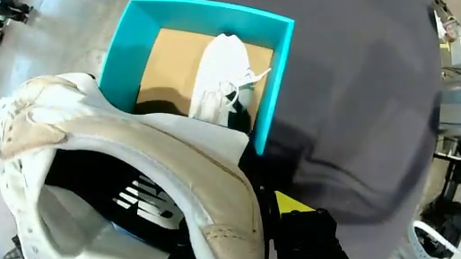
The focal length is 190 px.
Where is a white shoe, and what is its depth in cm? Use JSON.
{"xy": [225, 74], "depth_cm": 30.8}
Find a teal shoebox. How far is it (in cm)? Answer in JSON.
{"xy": [161, 34], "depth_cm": 36.9}
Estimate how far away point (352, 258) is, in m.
0.443
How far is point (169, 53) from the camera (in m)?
0.373
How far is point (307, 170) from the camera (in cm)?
41.6
